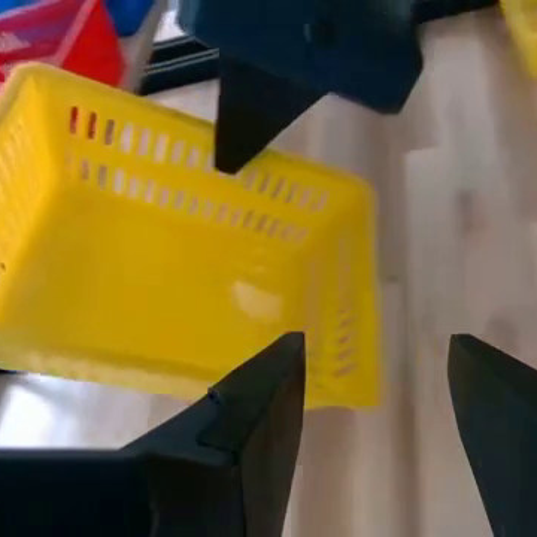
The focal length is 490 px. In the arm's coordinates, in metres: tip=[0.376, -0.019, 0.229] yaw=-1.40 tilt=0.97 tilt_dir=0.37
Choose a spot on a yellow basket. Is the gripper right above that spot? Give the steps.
Yellow basket: pixel (111, 266)
Where the gripper would land: (468, 509)
Offset right in the image ≈ -0.135 m
Offset up in the image ≈ 0.081 m
Image right, in the arm's axes = (cos(yaw), sin(yaw)) = (cos(-1.40), sin(-1.40)) = (0.170, -0.985)
Image up, in the arm's axes = (-sin(yaw), cos(yaw)) = (0.985, 0.170)
Move = offset right · image right + offset up · image up = -0.135 · (0.170, -0.985) + 0.081 · (0.985, 0.170) = (0.057, 0.147) m
Target = tip + move = (0.376, -0.019) + (0.057, 0.147) = (0.433, 0.128) m
Distance to move = √(0.057² + 0.147²) = 0.158 m
Lined up (within 0.02 m)? 0.158 ≥ 0.02, so no
